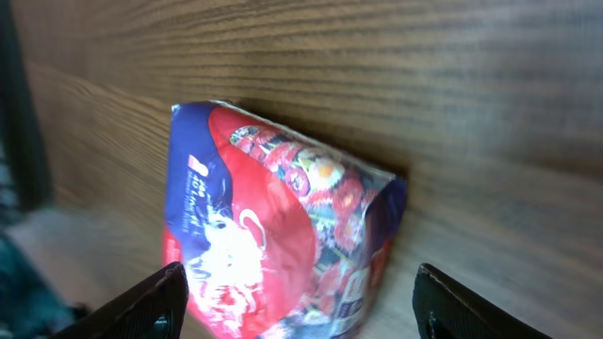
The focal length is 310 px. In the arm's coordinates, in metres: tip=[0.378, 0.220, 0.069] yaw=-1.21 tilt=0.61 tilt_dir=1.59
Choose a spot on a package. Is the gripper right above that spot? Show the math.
Package: pixel (284, 211)
Going straight down, the gripper lands at: (334, 248)
Offset right in the image ≈ -0.021 m
Offset up in the image ≈ 0.011 m
Image right, in the arm's axes = (cos(yaw), sin(yaw)) = (cos(-1.21), sin(-1.21)) = (0.353, -0.936)
Image up, in the arm's axes = (-sin(yaw), cos(yaw)) = (0.936, 0.353)
Move = offset right * image right + offset up * image up = -0.021 * (0.353, -0.936) + 0.011 * (0.936, 0.353) = (0.003, 0.024) m
Target = tip + move = (0.378, 0.220) + (0.003, 0.024) = (0.381, 0.244) m
Length of the move = sqrt(0.003^2 + 0.024^2) = 0.024 m
Lined up (within 0.02 m)? 0.024 >= 0.02, so no
